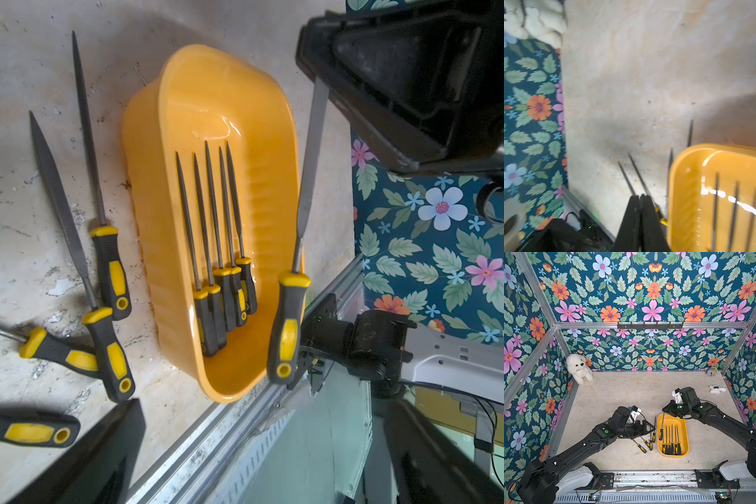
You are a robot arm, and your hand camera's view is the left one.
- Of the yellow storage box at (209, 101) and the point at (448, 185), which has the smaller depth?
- It looks like the yellow storage box at (209, 101) is nearer.
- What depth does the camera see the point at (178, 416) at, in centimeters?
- Roughly 27.1 centimeters.
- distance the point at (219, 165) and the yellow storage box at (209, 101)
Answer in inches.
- It comes to 2.2 inches.
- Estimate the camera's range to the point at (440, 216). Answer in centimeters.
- Depth: 58.5 centimeters.
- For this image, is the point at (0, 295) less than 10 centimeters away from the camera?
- no
